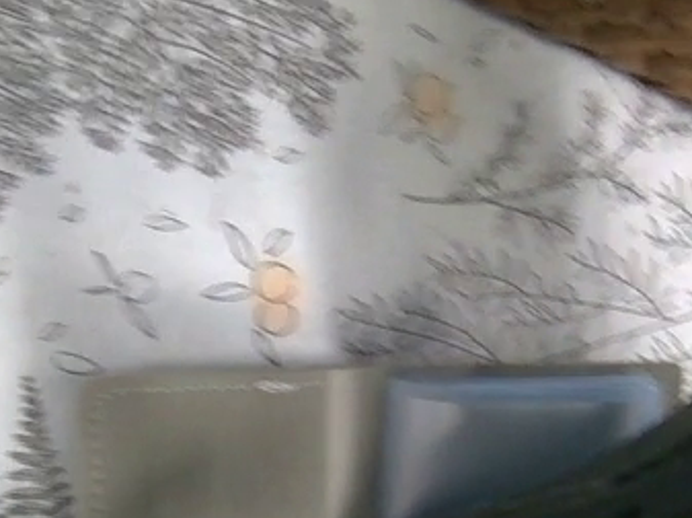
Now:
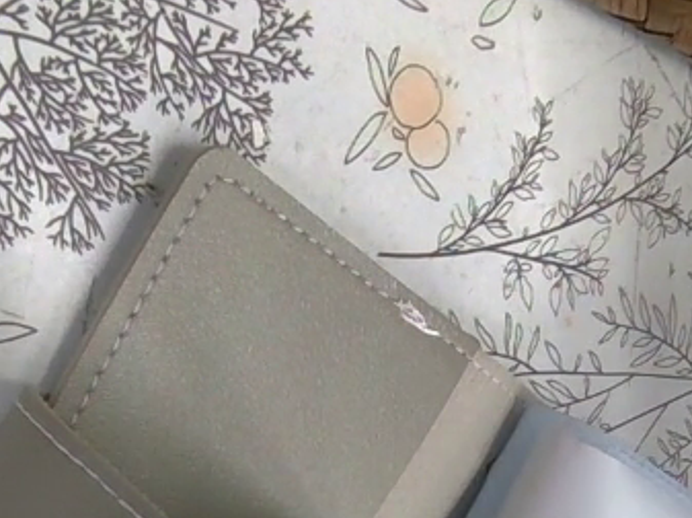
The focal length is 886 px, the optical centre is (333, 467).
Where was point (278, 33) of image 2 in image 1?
[337, 50]
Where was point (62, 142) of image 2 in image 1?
[204, 110]
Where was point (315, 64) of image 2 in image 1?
[361, 70]
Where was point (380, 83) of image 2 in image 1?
[405, 84]
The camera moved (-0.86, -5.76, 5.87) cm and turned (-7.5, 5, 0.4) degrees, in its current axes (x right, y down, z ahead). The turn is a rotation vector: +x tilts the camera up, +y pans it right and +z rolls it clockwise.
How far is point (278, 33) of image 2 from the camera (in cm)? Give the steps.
Same point in image 1: (337, 50)
Lens distortion: small
Corrected for the turn = (337, 50) rotated by (7.5, -5, -0.4) degrees = (253, -104)
Shift in y = -104 - 33 = -137 px
Pixels from centre = -104 - 467 = -571 px
Depth = (focal length * move down - pixels from centre * move ahead) / shift = (886 * (-5.76) - (-571) * 5.87) / (-137) = (-5103.36 - (-3351.77)) / (-137) = -1751.59 / (-137) = 12.8 cm
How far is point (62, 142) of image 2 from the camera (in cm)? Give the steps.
Same point in image 1: (204, 110)
Lens distortion: small
Corrected for the turn = (204, 110) rotated by (7.5, -5, -0.4) degrees = (109, -40)
Shift in y = -40 - 142 = -182 px
Pixels from centre = -40 - 467 = -507 px
Depth = (focal length * move down - pixels from centre * move ahead) / shift = (886 * (-5.76) - (-507) * 5.87) / (-182) = (-5103.36 - (-2976.09)) / (-182) = -2127.27 / (-182) = 11.7 cm
